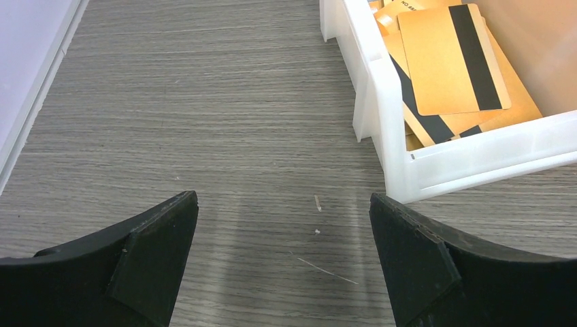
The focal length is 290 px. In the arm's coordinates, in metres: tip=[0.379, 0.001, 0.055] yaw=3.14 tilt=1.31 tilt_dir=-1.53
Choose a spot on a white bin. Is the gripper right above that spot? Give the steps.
White bin: pixel (529, 146)
Where the gripper would land: (292, 220)
Error right in the picture ≈ 0.122 m
Error up in the picture ≈ 0.020 m
Picture right, in the arm's axes = (cos(yaw), sin(yaw)) = (cos(3.14), sin(3.14)) = (-1.000, 0.002)
Picture up, in the arm's axes = (-sin(yaw), cos(yaw)) = (-0.002, -1.000)
Move = error right × picture right + error up × picture up = 0.122 × (-1.000, 0.002) + 0.020 × (-0.002, -1.000) = (-0.122, -0.020) m
Target = tip + move = (0.379, 0.001) + (-0.122, -0.020) = (0.257, -0.019) m
Length of the move = √((-0.122)² + (-0.020)²) = 0.124 m
Lined up (within 0.02 m)? 0.124 ≥ 0.02, so no
